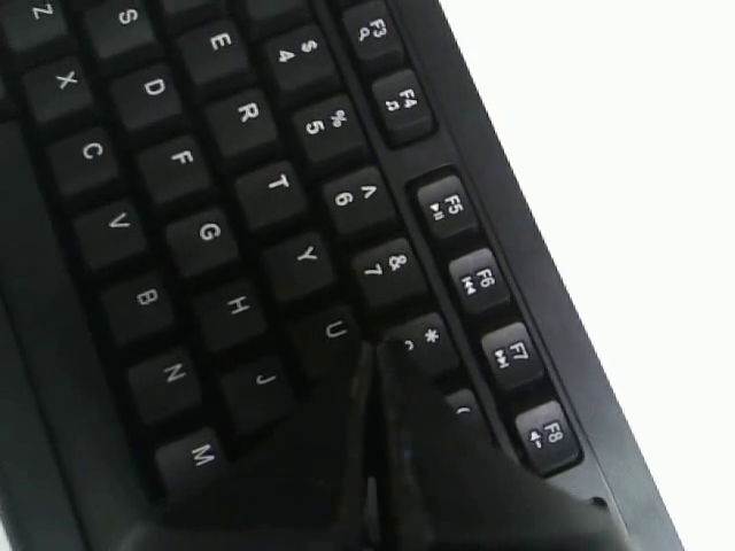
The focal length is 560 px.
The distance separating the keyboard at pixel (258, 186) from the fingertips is 6 cm.
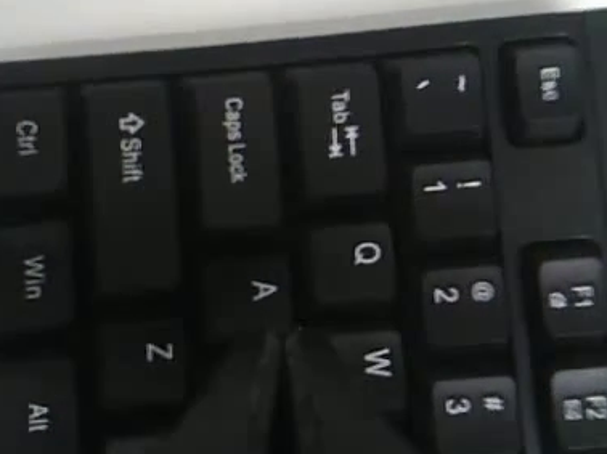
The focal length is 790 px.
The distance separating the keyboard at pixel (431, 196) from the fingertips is 5 cm.
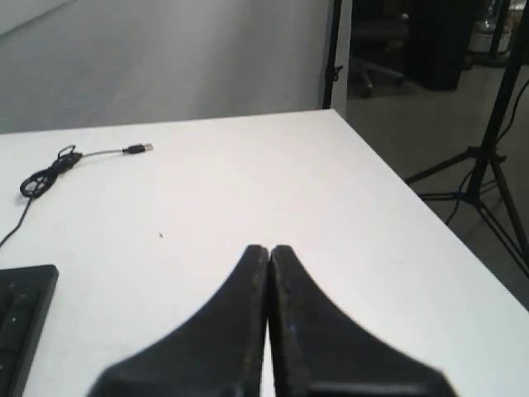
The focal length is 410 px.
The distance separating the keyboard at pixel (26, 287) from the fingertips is 27 cm.
